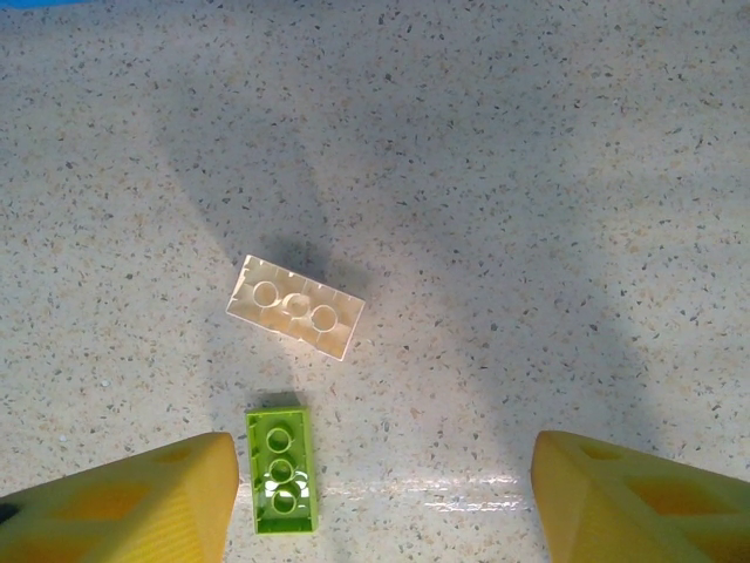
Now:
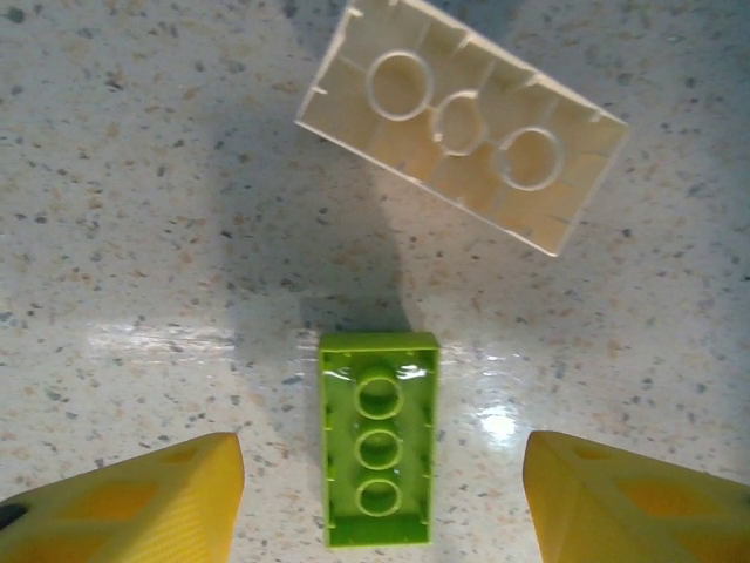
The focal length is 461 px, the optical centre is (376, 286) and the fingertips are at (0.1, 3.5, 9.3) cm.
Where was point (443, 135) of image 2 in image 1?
[289, 311]
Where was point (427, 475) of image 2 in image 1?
[308, 488]
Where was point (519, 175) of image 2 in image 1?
[321, 325]
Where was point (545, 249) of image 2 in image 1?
[337, 357]
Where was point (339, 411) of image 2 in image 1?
[260, 450]
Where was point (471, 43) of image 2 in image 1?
[294, 275]
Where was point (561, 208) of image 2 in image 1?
[344, 338]
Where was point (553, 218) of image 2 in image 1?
[342, 343]
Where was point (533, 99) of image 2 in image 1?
[323, 293]
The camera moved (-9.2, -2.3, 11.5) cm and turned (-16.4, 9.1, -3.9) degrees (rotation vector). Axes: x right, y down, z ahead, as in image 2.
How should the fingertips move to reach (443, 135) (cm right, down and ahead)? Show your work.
In image 1: (289, 311)
Lens distortion: small
Without the rotation = (289, 311) rotated by (16.4, -9.1, 3.9) degrees = (209, 166)
Parallax in x = 209 - 443 = -234 px
Pixels from centre = 209 - 376 = -167 px
Depth = (focal length * move right - pixels from centre * move ahead) / parallax = (461 * (-9.2) - (-167) * 11.5) / (-234) = (-4241.2 - (-1920.5)) / (-234) = -2320.7 / (-234) = 9.9 cm
Right of the camera = (x - centre x) * depth / focal length = (443 - 376) * 9.9 / 461 = 1.4 cm
Down from the camera = (y - centre y) * depth / focal length = (135 - 286) * 9.9 / 461 = -3.2 cm
Offset = (right, down, depth) - fingertips = (1.4, -3.2, 9.9) - (0.1, 3.5, 9.3) = (1.3, -6.7, 0.6) cm
Between the fingers? no
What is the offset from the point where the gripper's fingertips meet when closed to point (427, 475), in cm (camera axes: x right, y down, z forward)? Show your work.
In image 1: (308, 488)
Lens distortion: small
Without the rotation = (308, 488) rotated by (16.4, -9.1, 3.9) degrees = (230, 342)
Parallax in x = 230 - 427 = -197 px
Pixels from centre = 230 - 376 = -146 px
Depth = (focal length * move right - pixels from centre * move ahead) / parallax = (461 * (-9.2) - (-146) * 11.5) / (-197) = (-4241.2 - (-1679)) / (-197) = -2562.2 / (-197) = 13.0 cm
Right of the camera = (x - centre x) * depth / focal length = (427 - 376) * 13.0 / 461 = 1.4 cm
Down from the camera = (y - centre y) * depth / focal length = (475 - 286) * 13.0 / 461 = 5.3 cm
Offset = (right, down, depth) - fingertips = (1.4, 5.3, 13.0) - (0.1, 3.5, 9.3) = (1.3, 1.8, 3.7) cm
Between the fingers? no
